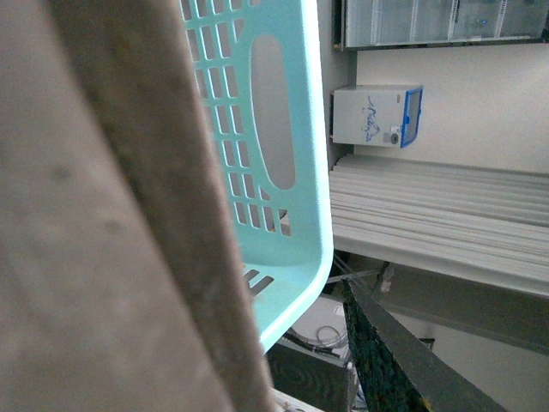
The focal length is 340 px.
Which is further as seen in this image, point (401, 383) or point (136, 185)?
point (136, 185)

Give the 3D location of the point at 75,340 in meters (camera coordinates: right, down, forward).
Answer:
(-0.048, 0.031, 0.082)

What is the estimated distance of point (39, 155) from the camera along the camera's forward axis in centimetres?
7.7

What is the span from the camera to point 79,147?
0.083 metres

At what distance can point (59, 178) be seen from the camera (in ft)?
0.261

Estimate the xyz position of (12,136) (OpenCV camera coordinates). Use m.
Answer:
(-0.057, -0.016, 0.074)

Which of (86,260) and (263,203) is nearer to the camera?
(86,260)

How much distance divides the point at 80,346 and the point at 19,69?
65 millimetres

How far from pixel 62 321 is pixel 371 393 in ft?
0.248

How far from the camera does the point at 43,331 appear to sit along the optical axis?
0.078 m

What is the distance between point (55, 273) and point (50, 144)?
0.030 metres

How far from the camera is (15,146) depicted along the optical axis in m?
0.074

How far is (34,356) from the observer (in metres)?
0.077

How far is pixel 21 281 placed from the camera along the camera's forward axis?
0.247ft

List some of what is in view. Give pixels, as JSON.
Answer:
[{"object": "handle", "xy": [273, 112]}]

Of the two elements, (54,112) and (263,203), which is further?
(263,203)

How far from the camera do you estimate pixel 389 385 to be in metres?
0.073

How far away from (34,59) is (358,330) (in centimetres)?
10.1
